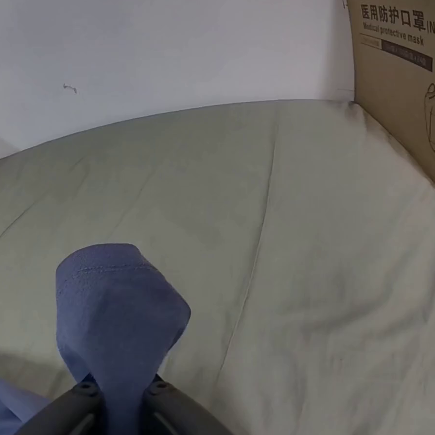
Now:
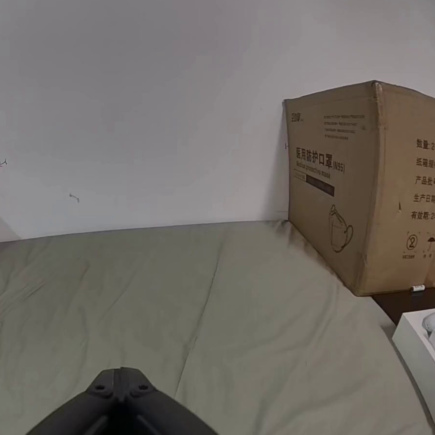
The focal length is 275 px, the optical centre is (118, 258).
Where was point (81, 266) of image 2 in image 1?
[79, 173]
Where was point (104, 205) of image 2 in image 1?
[109, 91]
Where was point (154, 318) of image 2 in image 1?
[175, 254]
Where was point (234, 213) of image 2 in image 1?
[284, 88]
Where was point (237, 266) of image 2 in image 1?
[303, 161]
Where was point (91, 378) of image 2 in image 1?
[66, 374]
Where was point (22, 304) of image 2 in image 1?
[0, 241]
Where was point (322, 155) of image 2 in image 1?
[407, 12]
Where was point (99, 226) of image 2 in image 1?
[107, 118]
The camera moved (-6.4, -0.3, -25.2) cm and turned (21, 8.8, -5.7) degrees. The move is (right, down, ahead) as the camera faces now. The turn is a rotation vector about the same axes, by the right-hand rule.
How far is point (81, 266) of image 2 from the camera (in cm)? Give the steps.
Match in image 1: (79, 173)
Lens distortion: small
With the camera's turn undone = (79, 173) rotated by (-21, -8.8, 5.7) degrees = (41, 270)
Parallax in x = 41 - 81 = -40 px
Pixels from centre = 41 - 118 = -77 px
Depth = (focal length * move right - pixels from centre * move ahead) / parallax = (275 * (-6.4) - (-77) * (-25.2)) / (-40) = (-1760 - 1940.4) / (-40) = -3700.4 / (-40) = 92.5 cm
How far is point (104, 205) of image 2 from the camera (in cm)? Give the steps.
Match in image 1: (109, 91)
Lens distortion: too large to triangulate
Depth by eye: about 119.3 cm
